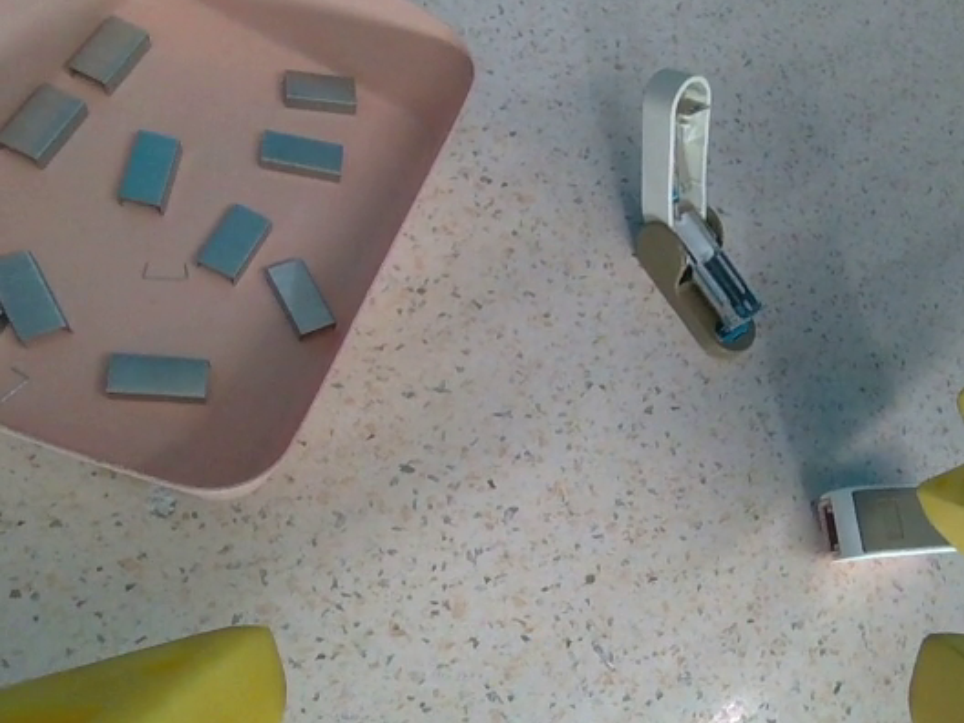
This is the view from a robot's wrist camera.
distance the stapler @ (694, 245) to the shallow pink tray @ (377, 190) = 12 cm
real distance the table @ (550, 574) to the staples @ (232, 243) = 15 cm
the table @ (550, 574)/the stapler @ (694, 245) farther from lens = The stapler
